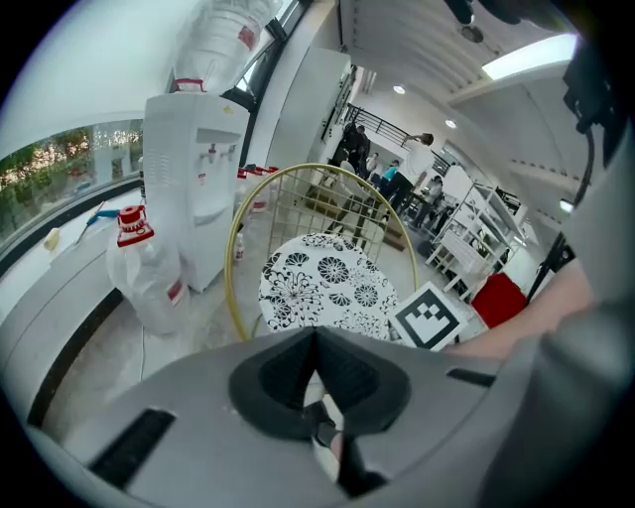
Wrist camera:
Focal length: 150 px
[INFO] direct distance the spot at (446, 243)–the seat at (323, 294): 278 cm
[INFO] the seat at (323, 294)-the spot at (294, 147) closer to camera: the seat at (323, 294)
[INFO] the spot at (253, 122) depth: 117 cm
